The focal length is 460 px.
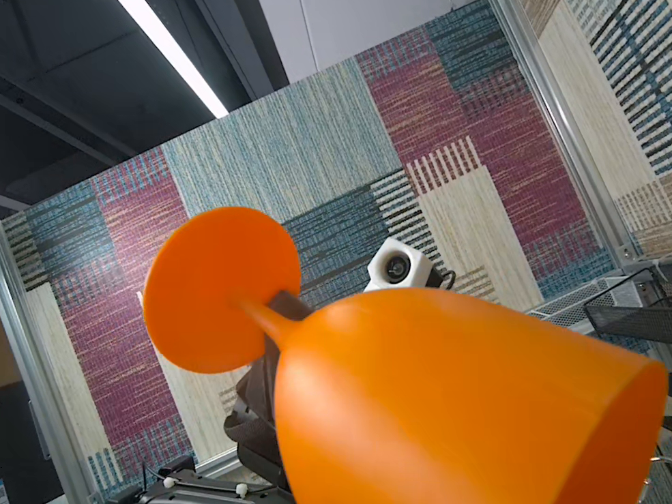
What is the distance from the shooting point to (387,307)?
11.9 cm

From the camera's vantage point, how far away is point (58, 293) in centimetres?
87.0

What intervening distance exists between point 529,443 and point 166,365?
0.852 metres

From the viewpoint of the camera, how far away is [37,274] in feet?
2.876

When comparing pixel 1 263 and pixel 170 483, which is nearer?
pixel 170 483

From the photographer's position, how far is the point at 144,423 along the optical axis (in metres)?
0.833

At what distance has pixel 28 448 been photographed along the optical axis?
2.951 ft

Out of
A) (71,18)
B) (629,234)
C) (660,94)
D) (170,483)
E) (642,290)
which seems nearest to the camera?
(170,483)

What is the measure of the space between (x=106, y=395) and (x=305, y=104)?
2.002 ft

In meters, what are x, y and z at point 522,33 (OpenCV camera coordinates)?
(0.346, -0.374, 0.841)

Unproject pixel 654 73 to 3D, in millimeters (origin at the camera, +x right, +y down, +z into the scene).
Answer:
(418, -217, 584)

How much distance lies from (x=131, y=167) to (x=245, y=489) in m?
0.659

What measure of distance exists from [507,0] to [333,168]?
1.414 feet

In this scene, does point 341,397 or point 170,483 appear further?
point 170,483

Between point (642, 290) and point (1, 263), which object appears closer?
point (642, 290)

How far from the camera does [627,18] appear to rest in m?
0.594

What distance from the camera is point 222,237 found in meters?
0.203

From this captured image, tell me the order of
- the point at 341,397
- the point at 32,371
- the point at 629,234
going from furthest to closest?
the point at 32,371
the point at 629,234
the point at 341,397

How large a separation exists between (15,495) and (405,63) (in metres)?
1.040

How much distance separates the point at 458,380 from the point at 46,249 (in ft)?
3.155

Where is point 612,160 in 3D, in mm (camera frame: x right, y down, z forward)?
(464, -142, 744)

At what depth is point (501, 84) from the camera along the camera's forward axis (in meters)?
0.856

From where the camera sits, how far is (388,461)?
0.294 feet
